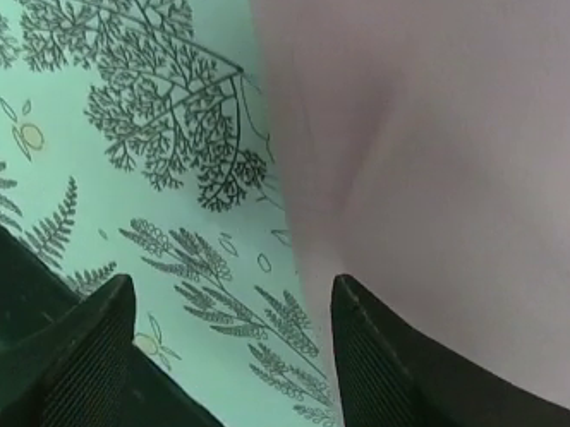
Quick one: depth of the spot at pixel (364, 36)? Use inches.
Roughly 5.3 in.
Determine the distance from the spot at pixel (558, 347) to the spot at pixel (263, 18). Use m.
Roughly 0.099 m.
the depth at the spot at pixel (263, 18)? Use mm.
Roughly 139 mm.
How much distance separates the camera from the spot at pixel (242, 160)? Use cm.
Roughly 16.0 cm.
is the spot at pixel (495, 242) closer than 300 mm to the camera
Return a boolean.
True
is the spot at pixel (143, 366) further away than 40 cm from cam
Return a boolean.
False
